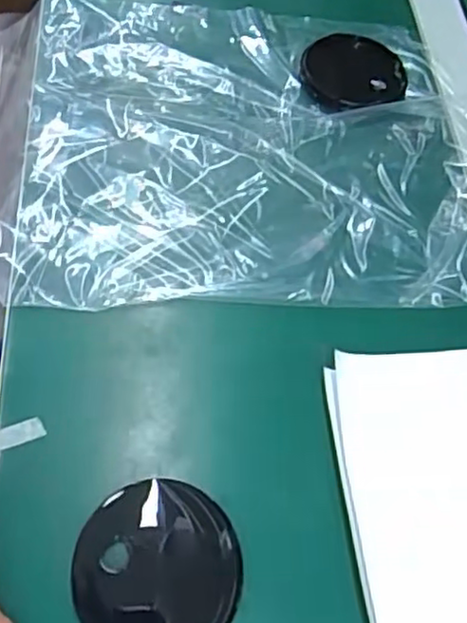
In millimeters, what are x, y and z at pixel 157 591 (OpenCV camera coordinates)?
(-36, 129, 333)

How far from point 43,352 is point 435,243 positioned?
249 millimetres

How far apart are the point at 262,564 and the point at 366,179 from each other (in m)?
0.244

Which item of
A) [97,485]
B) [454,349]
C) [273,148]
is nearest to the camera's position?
[97,485]

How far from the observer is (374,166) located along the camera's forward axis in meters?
0.448

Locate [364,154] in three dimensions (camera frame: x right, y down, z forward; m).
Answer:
(0.089, -0.108, 0.448)

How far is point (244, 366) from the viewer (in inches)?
14.86

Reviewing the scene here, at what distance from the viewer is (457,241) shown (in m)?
0.425

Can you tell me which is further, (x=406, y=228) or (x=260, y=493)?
(x=406, y=228)

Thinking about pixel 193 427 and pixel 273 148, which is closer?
pixel 193 427

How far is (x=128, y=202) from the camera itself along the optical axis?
1.344 feet

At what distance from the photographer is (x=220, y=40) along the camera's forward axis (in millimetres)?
479

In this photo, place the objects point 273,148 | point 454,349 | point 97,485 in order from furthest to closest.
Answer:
1. point 273,148
2. point 454,349
3. point 97,485

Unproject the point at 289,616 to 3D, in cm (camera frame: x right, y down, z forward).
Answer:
(2.6, 14.0, 33.7)

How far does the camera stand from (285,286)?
396mm

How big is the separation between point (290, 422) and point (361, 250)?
4.70 inches

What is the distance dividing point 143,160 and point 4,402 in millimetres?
171

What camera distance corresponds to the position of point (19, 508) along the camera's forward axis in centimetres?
33.5

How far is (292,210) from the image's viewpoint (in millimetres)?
426

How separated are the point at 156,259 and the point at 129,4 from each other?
22.7 centimetres

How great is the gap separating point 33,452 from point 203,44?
31.1 cm

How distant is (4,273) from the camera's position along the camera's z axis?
38.1 centimetres

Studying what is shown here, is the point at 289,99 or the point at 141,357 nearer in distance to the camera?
the point at 141,357
